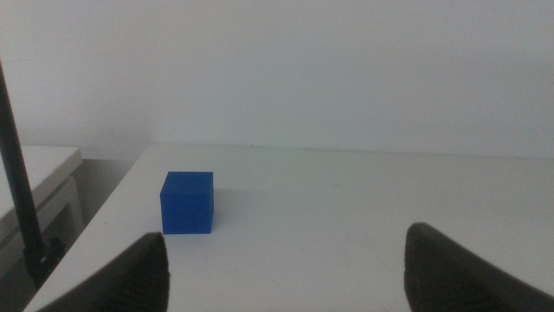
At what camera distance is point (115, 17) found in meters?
0.579

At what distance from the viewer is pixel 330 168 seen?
1.992 feet

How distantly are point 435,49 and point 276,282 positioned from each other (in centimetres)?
41.9

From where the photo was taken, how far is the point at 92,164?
0.687 meters

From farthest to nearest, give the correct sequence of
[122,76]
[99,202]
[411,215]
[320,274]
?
[99,202] → [122,76] → [411,215] → [320,274]

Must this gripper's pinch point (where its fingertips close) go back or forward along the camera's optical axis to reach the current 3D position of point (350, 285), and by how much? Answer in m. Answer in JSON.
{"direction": "forward", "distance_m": 0.256}

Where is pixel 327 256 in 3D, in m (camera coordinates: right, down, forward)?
(0.049, 0.104, 0.414)

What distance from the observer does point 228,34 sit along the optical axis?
583 millimetres

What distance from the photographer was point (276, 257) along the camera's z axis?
0.410 meters

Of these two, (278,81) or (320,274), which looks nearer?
(320,274)

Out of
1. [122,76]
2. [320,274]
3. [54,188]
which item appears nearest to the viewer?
[320,274]

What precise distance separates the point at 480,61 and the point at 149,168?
52.3cm

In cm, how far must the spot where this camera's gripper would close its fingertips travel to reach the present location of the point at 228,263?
29.9

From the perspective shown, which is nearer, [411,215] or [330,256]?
[330,256]

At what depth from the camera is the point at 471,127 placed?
2.071 feet

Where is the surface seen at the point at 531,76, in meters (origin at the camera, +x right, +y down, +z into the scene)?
(0.378, -0.123, 0.594)

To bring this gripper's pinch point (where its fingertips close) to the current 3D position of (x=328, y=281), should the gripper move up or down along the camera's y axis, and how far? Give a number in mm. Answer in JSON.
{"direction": "down", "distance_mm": 91}

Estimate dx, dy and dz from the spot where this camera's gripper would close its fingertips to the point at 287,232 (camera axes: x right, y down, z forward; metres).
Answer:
(0.004, 0.058, 0.332)

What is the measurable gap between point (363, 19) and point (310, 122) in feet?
0.570

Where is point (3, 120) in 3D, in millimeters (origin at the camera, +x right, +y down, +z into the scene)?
(-285, -39, 403)

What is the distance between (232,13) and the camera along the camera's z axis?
1.871 feet

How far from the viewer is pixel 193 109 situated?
63.7 centimetres

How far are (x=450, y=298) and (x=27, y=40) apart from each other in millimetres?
696

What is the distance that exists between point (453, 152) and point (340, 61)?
244 millimetres

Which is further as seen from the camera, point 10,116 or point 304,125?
point 304,125

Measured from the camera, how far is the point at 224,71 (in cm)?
60.8

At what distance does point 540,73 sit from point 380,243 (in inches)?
15.32
